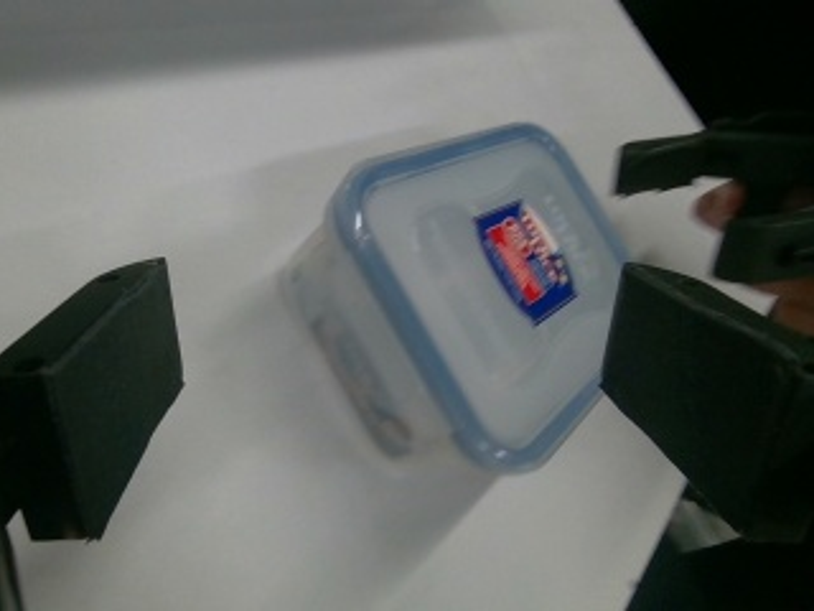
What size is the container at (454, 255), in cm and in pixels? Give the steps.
Real size ≈ 9.2 cm
Opposite edges: (383, 155), (560, 444)
Size in the image = √((560 − 383)² + (444 − 155)²) = 339 px
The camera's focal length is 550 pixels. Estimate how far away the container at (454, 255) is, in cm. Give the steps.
Distance from the camera = focal length × real size ÷ size in the image = 550 × 9.2 ÷ 339 = 14.9 cm
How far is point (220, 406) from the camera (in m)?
0.153
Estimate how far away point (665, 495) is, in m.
0.254
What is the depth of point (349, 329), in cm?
15.4
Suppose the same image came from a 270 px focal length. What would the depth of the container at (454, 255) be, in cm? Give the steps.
Distance from the camera = focal length × real size ÷ size in the image = 270 × 9.2 ÷ 339 = 7.3 cm
